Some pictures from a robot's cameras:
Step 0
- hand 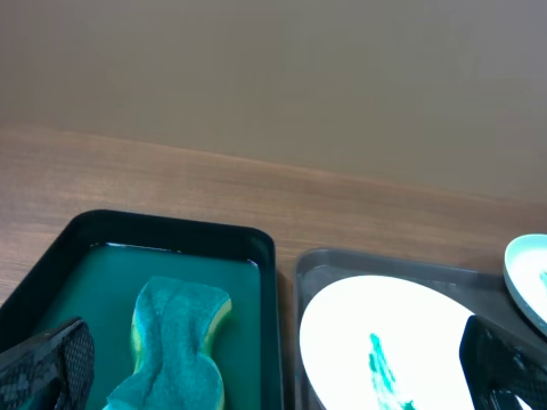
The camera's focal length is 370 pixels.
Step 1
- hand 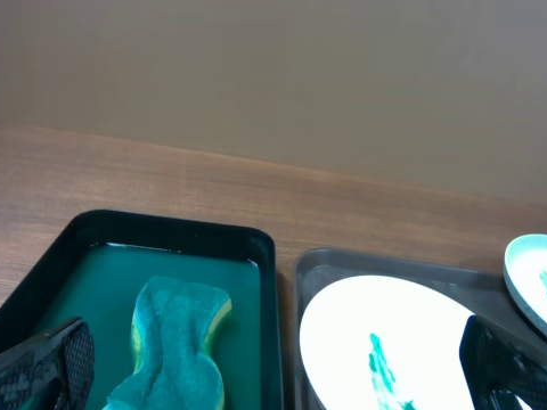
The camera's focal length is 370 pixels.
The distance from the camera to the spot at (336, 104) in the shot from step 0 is 22.5 in.
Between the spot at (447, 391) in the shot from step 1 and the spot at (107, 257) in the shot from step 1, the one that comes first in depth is the spot at (447, 391) in the shot from step 1.
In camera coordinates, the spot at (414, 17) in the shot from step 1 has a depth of 20.1 in.
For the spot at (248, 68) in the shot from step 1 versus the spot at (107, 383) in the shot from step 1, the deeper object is the spot at (248, 68) in the shot from step 1.
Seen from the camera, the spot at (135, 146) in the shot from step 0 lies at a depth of 23.2 in.
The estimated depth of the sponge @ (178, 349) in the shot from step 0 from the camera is 9.8 in.
